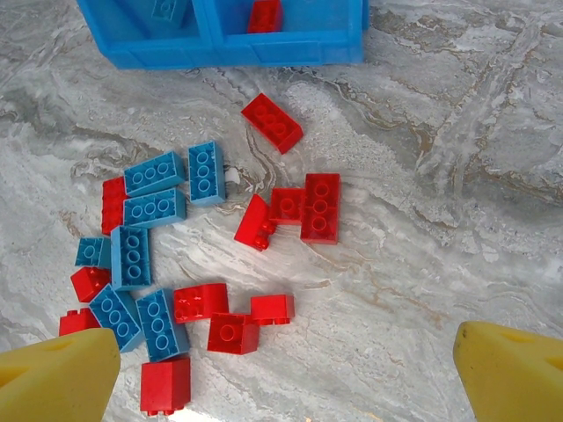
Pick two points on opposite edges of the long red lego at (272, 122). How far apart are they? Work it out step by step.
Real span ≈ 3.2 cm
Edges: (262, 133), (284, 111)
Apparent span = sqrt((284 - 262)^2 + (133 - 111)^2) = 31 px
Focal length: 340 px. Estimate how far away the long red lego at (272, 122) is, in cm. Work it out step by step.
Depth = focal length * real span / apparent span = 340 * 3.2 / 31 = 35.1 cm
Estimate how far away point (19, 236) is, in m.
0.428
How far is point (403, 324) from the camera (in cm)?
28.9
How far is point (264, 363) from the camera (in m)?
0.309
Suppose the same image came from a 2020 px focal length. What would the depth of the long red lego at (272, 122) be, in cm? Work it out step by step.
Depth = focal length * real span / apparent span = 2020 * 3.2 / 31 = 208.5 cm
